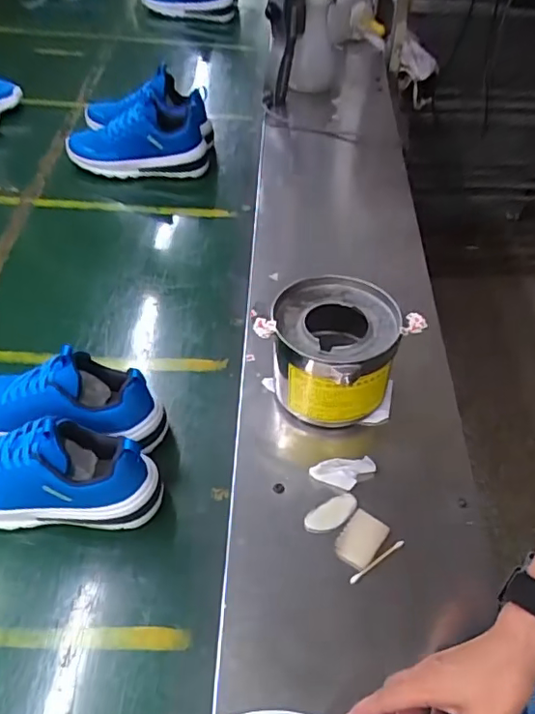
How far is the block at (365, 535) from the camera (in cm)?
56.8
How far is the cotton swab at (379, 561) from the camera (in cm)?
55.5
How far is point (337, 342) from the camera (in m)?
0.578
